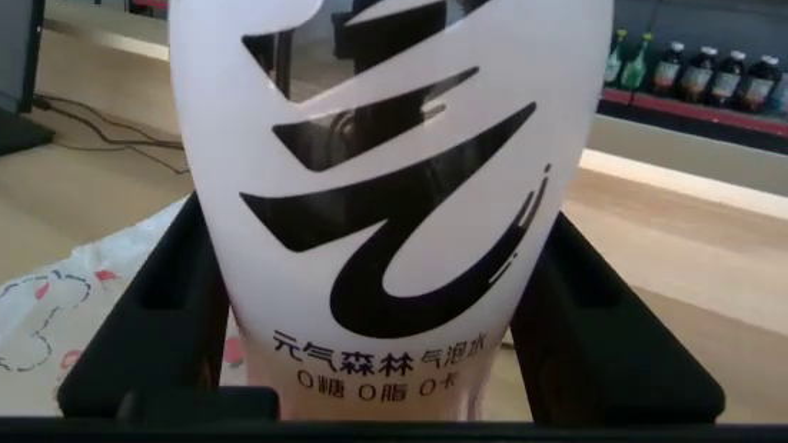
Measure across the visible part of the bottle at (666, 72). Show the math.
True size ≈ 18.8 cm
Endpoints: (662, 96), (673, 42)
Size in the image = sqrt((673 - 662)^2 + (96 - 42)^2) = 55 px
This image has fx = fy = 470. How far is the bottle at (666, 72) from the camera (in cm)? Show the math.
Depth = focal length * true size / size in the image = 470 * 18.8 / 55 = 160.7 cm
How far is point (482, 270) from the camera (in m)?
0.07
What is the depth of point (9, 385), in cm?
23.7
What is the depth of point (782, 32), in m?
1.57
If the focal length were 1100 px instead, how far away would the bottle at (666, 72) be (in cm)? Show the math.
Depth = focal length * true size / size in the image = 1100 * 18.8 / 55 = 376.0 cm
